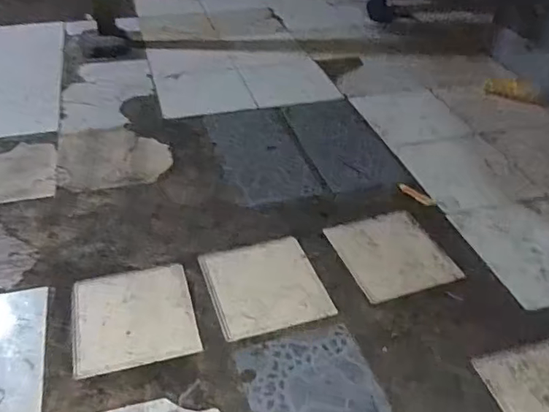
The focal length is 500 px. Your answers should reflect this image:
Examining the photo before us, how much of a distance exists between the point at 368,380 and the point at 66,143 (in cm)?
141.8

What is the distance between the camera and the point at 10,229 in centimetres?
152.3

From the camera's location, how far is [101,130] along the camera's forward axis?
1980 millimetres

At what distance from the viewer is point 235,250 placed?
1.492 metres

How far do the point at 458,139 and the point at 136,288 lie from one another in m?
1.359

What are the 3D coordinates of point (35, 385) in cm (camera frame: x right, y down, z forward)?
(-54.3, 40.7, 111.6)

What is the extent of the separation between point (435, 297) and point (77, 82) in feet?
6.063

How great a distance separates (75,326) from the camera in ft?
4.091

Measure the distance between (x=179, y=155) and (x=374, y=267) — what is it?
2.745 feet

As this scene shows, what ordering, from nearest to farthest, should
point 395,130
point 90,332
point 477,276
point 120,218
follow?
point 90,332 < point 477,276 < point 120,218 < point 395,130

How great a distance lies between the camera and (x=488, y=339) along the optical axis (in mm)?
1270

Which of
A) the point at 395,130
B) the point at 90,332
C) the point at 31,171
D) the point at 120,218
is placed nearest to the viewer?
the point at 90,332

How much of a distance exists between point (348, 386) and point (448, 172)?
1016 mm

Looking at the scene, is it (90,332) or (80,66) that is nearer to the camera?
(90,332)

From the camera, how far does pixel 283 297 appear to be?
1348 millimetres

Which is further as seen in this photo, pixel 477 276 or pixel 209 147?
pixel 209 147

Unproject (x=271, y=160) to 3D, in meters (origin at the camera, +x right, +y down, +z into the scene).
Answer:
(-0.013, -0.168, 1.846)

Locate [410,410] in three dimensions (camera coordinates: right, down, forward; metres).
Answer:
(0.299, 0.451, 1.118)

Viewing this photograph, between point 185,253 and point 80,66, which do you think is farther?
point 80,66

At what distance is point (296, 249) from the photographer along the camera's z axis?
1489 mm

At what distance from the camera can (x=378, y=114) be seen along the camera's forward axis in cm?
216.9

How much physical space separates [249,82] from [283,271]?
1222mm

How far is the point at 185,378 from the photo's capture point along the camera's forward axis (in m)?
1.153
